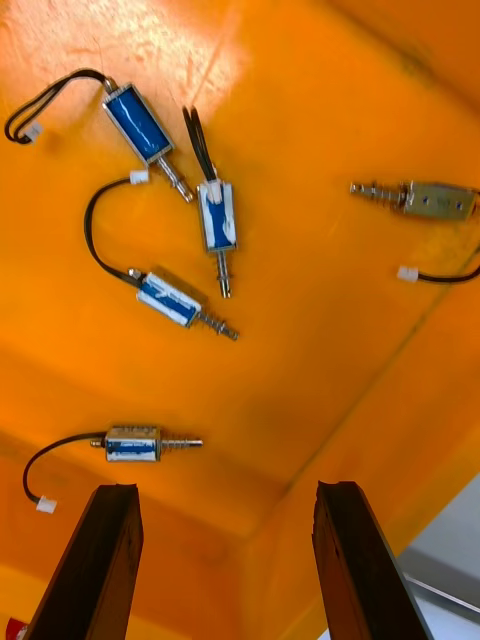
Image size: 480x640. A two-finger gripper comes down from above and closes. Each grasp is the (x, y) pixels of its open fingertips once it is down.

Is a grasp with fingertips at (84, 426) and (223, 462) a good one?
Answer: Yes

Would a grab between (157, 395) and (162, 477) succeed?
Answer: Yes

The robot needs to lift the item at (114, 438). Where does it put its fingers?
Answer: [[155, 410], [157, 465]]

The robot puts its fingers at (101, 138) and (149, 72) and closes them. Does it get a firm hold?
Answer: Yes

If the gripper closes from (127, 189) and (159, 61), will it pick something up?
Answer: Yes

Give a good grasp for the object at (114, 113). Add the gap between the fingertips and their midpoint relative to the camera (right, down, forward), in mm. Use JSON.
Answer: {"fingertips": [[125, 175], [193, 123]], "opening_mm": 38, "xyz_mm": [-32, -72, 176]}

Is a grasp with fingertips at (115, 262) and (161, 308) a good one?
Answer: No

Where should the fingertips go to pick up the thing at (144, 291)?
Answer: [[145, 320], [183, 259]]

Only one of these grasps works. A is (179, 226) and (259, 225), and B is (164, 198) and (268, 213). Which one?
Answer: A

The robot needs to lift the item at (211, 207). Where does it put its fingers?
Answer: [[183, 245], [261, 235]]

